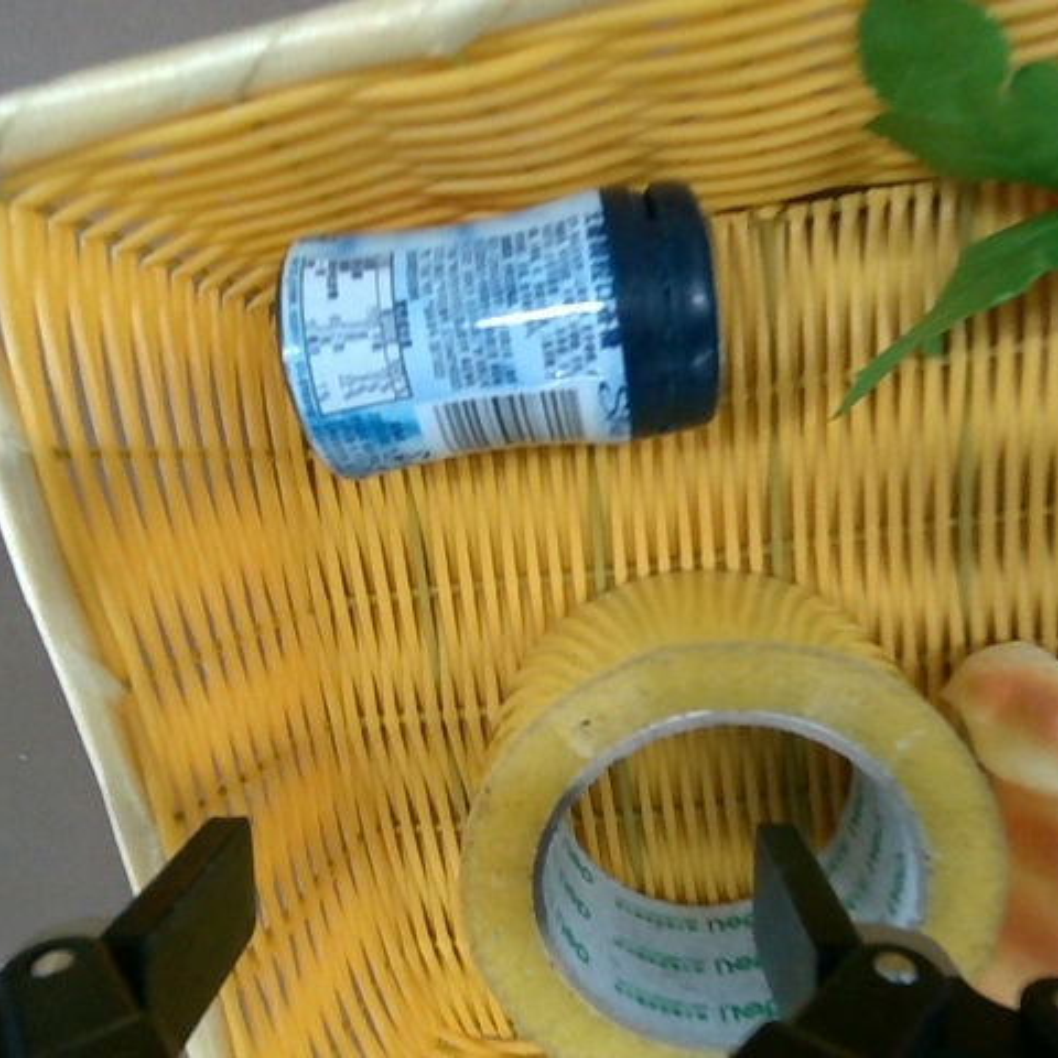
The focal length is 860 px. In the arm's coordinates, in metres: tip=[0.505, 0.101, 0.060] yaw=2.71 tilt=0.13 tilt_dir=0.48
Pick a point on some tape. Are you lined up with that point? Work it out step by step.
Tape: at (598, 968)
Going straight down, the gripper lands at: (517, 818)
Offset right in the image ≈ 0.016 m
Offset up in the image ≈ -0.044 m
Image right, in the arm's axes = (cos(yaw), sin(yaw)) = (cos(2.71), sin(2.71)) = (-0.908, 0.418)
Image up, in the arm's axes = (-sin(yaw), cos(yaw)) = (-0.418, -0.908)
Move = offset right × image right + offset up × image up = 0.016 × (-0.908, 0.418) + (-0.044) × (-0.418, -0.908) = (0.004, 0.047) m
New position = tip + move = (0.505, 0.101) + (0.004, 0.047) = (0.509, 0.148) m
Distance to move = √(0.004² + 0.047²) = 0.047 m
Lined up (within 0.02 m)? 0.047 ≥ 0.02, so no
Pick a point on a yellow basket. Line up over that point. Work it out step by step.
Yellow basket: at (285, 644)
Going straight down, the gripper lands at: (517, 818)
Offset right in the image ≈ -0.062 m
Offset up in the image ≈ 0.022 m
Image right, in the arm's axes = (cos(yaw), sin(yaw)) = (cos(2.71), sin(2.71)) = (-0.908, 0.418)
Image up, in the arm's axes = (-sin(yaw), cos(yaw)) = (-0.418, -0.908)
Move = offset right × image right + offset up × image up = -0.062 × (-0.908, 0.418) + 0.022 × (-0.418, -0.908) = (0.047, -0.046) m
New position = tip + move = (0.505, 0.101) + (0.047, -0.046) = (0.552, 0.055) m
Distance to move = √(0.047² + (-0.046)²) = 0.066 m
Lined up already (within 0.02 m)? 0.066 ≥ 0.02, so no
